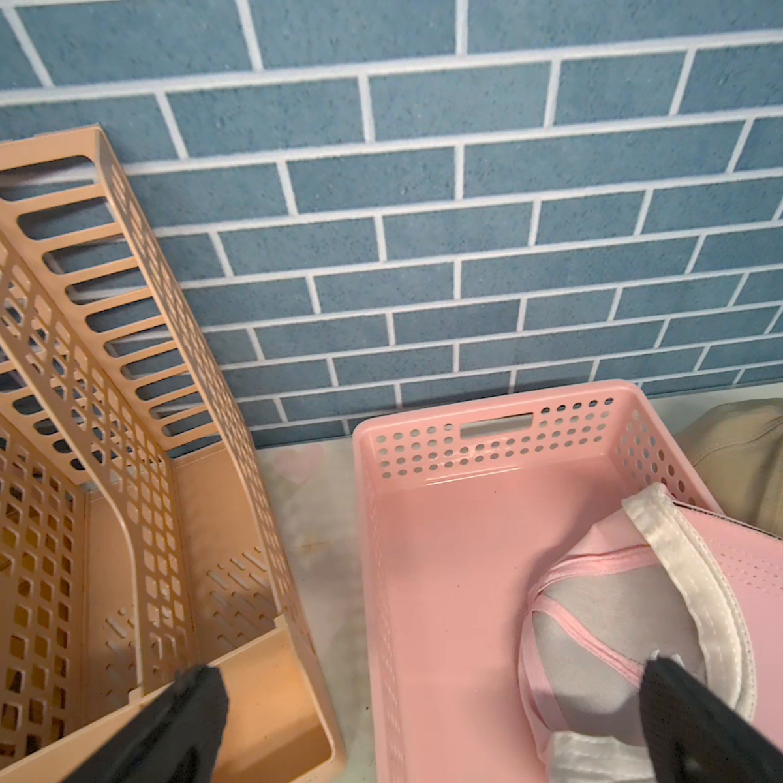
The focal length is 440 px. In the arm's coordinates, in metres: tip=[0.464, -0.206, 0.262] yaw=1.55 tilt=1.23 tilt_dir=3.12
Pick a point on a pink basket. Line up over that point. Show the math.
Pink basket: at (491, 479)
Where the gripper would land: below the picture
Offset right in the picture ≈ 0.055 m
Offset up in the picture ≈ 0.223 m
Picture right, in the arm's axes = (cos(yaw), sin(yaw)) = (cos(1.55), sin(1.55)) = (0.021, 1.000)
Picture up, in the arm's axes = (-sin(yaw), cos(yaw)) = (-1.000, 0.021)
Move = offset right * picture right + offset up * picture up = 0.055 * (0.021, 1.000) + 0.223 * (-1.000, 0.021) = (-0.222, 0.060) m
New position = tip + move = (0.464, -0.206) + (-0.222, 0.060) = (0.242, -0.146) m
Distance to move = sqrt((-0.222)^2 + 0.060^2) = 0.230 m
Already lined up (within 0.02 m)? 0.230 >= 0.02, so no
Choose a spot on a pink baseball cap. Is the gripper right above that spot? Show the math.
Pink baseball cap: at (677, 583)
Where the gripper would land: below the picture
Offset right in the picture ≈ 0.155 m
Offset up in the picture ≈ 0.092 m
Picture right, in the arm's axes = (cos(yaw), sin(yaw)) = (cos(1.55), sin(1.55)) = (0.021, 1.000)
Picture up, in the arm's axes = (-sin(yaw), cos(yaw)) = (-1.000, 0.021)
Move = offset right * picture right + offset up * picture up = 0.155 * (0.021, 1.000) + 0.092 * (-1.000, 0.021) = (-0.089, 0.157) m
New position = tip + move = (0.464, -0.206) + (-0.089, 0.157) = (0.375, -0.049) m
Distance to move = sqrt((-0.089)^2 + 0.157^2) = 0.180 m
Lined up (within 0.02 m)? 0.180 >= 0.02, so no
